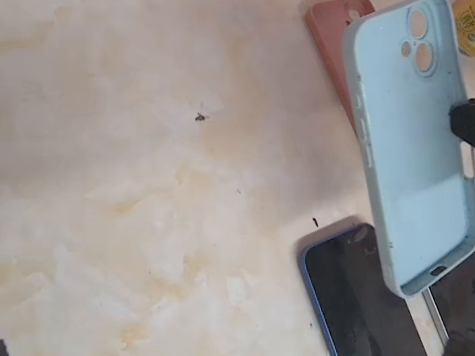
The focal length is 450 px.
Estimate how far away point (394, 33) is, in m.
0.239
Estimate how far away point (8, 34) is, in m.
0.318
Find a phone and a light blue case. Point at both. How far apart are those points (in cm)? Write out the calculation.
Phone: pixel (366, 321), depth ≈ 32.3 cm
Light blue case: pixel (420, 187), depth ≈ 25.6 cm
Difference across the image ≈ 10.1 cm
Depth difference = 32.3 - 25.6 = 6.7 cm
Straight-line distance = sqrt(difference across the image^2 + depth difference^2) = sqrt(10.1^2 + 6.7^2) = 12.1 cm
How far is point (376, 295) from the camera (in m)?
0.333
